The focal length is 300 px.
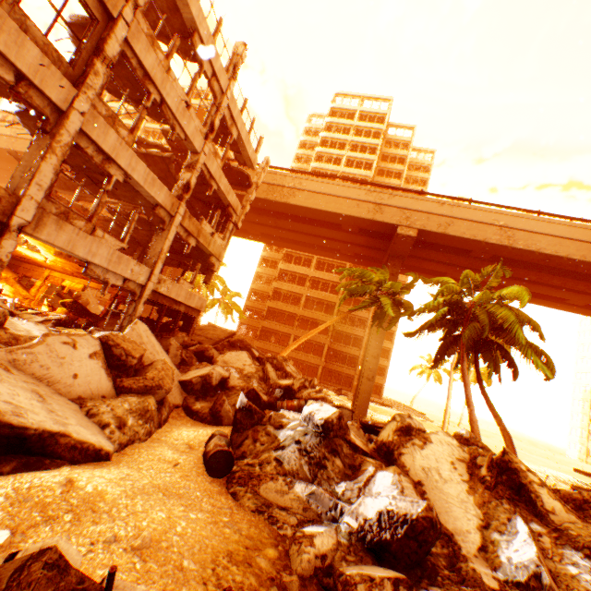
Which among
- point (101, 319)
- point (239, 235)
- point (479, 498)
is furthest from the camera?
point (239, 235)

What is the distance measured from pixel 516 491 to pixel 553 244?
25.0m

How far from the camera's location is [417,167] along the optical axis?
56.9m

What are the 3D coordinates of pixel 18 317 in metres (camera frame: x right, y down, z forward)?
(-10.74, 0.84, 11.48)

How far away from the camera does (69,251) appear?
8.10m

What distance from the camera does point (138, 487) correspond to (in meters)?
4.05

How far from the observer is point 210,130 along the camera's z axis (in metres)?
12.8

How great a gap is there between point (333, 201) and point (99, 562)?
1058 inches

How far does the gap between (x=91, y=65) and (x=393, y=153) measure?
177 ft

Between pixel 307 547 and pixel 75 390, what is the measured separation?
5.29 meters

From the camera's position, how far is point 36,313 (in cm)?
1241

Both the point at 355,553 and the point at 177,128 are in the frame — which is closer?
the point at 355,553

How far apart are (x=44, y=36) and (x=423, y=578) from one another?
41.0 ft

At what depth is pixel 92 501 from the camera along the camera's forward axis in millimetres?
3361

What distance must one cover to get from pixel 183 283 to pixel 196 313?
98.0 inches

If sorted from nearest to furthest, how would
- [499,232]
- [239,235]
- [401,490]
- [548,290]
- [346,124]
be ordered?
[401,490], [499,232], [548,290], [239,235], [346,124]

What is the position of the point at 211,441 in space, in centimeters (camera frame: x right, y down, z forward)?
(-169, 293, 591)

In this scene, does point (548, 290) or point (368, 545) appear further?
point (548, 290)

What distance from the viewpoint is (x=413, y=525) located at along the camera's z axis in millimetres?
4305

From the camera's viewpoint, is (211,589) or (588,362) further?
(588,362)

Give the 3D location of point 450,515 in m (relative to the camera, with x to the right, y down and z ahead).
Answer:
(2.74, 3.90, 5.23)

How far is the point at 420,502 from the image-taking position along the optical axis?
14.5 feet

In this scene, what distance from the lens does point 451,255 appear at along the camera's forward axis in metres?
28.0
